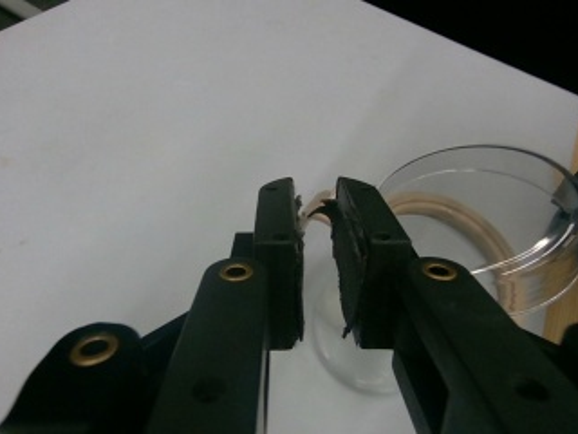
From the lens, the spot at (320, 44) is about 0.42 m away.
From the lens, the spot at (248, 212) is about 0.28 m away.
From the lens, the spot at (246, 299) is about 0.07 m away.
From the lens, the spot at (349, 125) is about 0.35 m away.
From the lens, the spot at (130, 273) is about 0.24 m away.
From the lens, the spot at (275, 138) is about 0.33 m away.
